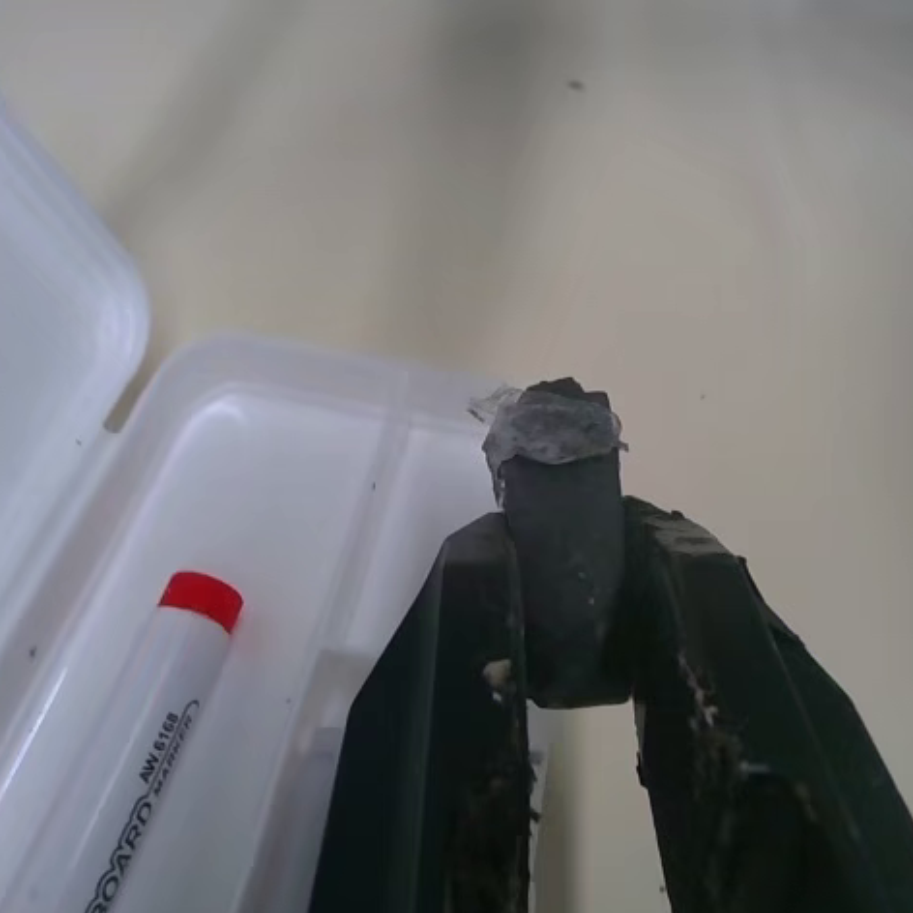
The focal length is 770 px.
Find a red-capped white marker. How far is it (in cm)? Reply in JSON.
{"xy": [68, 884], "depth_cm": 12.2}
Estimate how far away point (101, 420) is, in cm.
17.0
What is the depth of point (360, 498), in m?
0.169
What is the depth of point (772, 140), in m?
0.255
